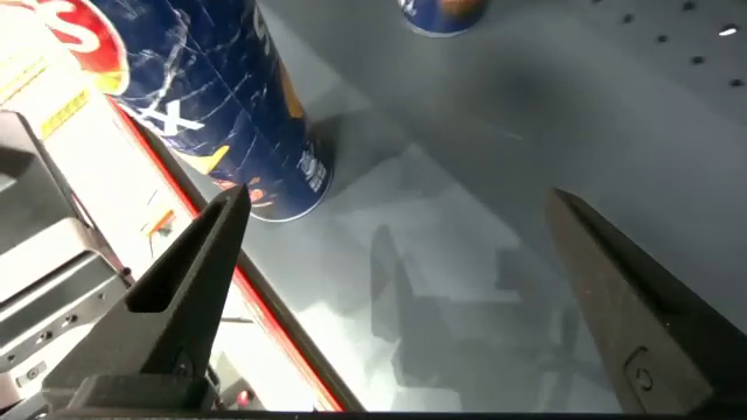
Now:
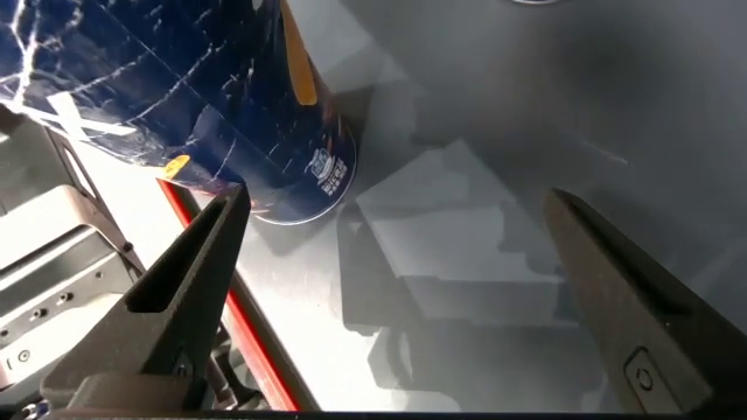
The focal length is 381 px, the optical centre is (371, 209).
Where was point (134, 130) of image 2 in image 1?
[203, 125]
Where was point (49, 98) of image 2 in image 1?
[168, 104]
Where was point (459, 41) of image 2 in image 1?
[404, 78]
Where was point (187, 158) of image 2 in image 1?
[227, 147]
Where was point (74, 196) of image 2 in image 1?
[78, 226]
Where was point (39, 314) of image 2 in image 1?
[45, 336]
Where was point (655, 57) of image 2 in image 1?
[543, 83]
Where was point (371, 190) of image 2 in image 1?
[346, 189]
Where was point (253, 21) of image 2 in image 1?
[268, 63]
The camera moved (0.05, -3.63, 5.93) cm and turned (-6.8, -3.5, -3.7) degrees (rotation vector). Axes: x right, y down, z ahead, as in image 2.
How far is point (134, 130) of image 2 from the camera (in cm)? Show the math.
Same point in image 1: (203, 125)
Lens distortion: small
Corrected for the turn = (203, 125) rotated by (6.8, 3.5, 3.7) degrees = (232, 69)
Shift in x = 232 - 134 = 98 px
Pixels from centre = 232 - 371 = -139 px
Depth = (focal length * move right - pixels from centre * move ahead) / shift = (381 * 0.05 - (-139) * 5.93) / 98 = (19.05 - (-824.27)) / 98 = 843.32 / 98 = 8.6 cm
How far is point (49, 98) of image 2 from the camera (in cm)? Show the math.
Same point in image 1: (168, 104)
Lens distortion: small
Corrected for the turn = (168, 104) rotated by (6.8, 3.5, 3.7) degrees = (198, 45)
Shift in x = 198 - 49 = 149 px
Pixels from centre = 198 - 371 = -173 px
Depth = (focal length * move right - pixels from centre * move ahead) / shift = (381 * 0.05 - (-173) * 5.93) / 149 = (19.05 - (-1025.89)) / 149 = 1044.94 / 149 = 7.0 cm
